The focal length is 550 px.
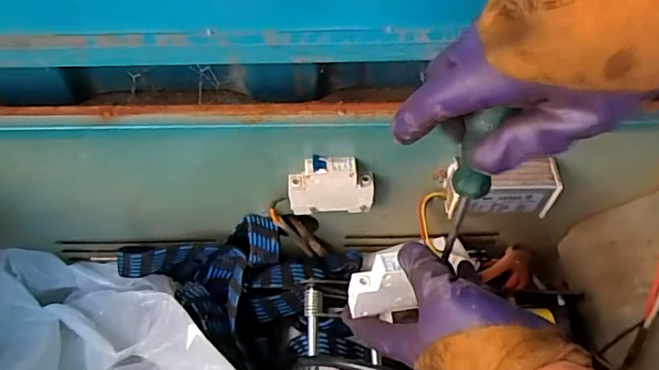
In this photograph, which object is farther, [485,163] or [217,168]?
[217,168]

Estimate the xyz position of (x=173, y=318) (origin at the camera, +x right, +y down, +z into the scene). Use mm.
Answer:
(-147, 126, 522)

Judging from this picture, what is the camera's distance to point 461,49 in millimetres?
290

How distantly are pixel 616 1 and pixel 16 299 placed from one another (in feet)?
1.957

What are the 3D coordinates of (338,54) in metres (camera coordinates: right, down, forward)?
(0.007, -0.098, 0.413)

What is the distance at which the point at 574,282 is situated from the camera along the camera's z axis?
23.44 inches

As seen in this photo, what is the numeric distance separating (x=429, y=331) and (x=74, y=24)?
0.326 m

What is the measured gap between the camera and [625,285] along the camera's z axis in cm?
53.9

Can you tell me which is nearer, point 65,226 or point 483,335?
point 483,335

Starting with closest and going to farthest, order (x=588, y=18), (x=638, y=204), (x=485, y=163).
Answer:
1. (x=588, y=18)
2. (x=485, y=163)
3. (x=638, y=204)

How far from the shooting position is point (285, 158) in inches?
19.51

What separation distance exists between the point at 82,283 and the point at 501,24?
1.689ft

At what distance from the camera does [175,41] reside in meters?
0.403

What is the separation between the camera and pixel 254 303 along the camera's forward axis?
1.851 ft

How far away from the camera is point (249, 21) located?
40.3cm

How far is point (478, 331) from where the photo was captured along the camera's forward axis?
1.118 ft

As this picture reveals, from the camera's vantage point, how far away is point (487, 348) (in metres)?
0.334

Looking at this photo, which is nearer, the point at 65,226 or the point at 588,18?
the point at 588,18

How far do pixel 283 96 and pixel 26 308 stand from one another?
0.356 metres

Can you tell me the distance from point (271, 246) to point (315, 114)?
160 mm

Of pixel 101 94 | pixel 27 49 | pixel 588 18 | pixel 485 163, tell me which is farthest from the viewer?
pixel 101 94

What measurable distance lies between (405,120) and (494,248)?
0.373 meters

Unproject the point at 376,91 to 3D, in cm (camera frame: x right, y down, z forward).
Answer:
(4.3, -8.4, 50.0)
